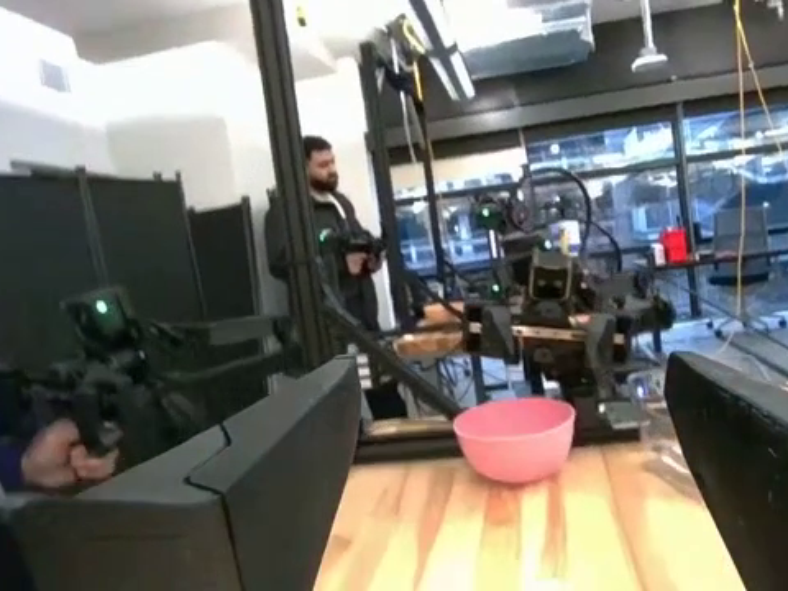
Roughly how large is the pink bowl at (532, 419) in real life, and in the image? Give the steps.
True size: about 13.2 cm
Edge pixels: (458, 440), (572, 440)
Apparent size = 572 - 458 = 114 px
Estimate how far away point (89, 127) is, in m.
3.304
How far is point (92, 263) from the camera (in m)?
2.703
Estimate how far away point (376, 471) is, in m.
0.730
